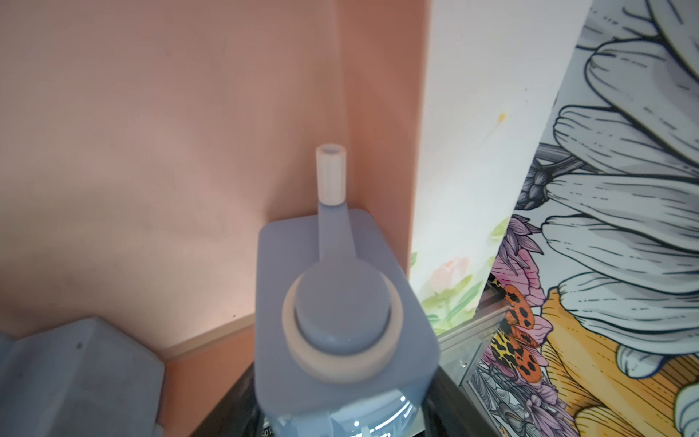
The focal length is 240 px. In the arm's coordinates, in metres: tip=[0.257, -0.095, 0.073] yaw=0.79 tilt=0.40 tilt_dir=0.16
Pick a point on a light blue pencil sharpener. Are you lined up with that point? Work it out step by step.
Light blue pencil sharpener: pixel (348, 349)
Spot straight below the gripper: (310, 252)
Gap right in the picture ≈ -0.003 m
Gap up in the picture ≈ 0.038 m (measured in the arm's xy plane; from this camera angle, the point appears below the landing spot)
Picture right, in the arm's axes = (cos(yaw), sin(yaw)) = (cos(0.79), sin(0.79)) = (0.704, 0.710)
Picture up, in the arm's axes = (-sin(yaw), cos(yaw)) = (-0.710, 0.704)
Move = gap right × picture right + gap up × picture up = -0.003 × (0.704, 0.710) + 0.038 × (-0.710, 0.704) = (-0.029, 0.025) m
Goal = tip + move = (0.257, -0.095) + (-0.029, 0.025) = (0.228, -0.070) m
Distance to move = √((-0.029)² + 0.025²) = 0.038 m
Lined up (within 0.02 m)? 0.038 ≥ 0.02, so no
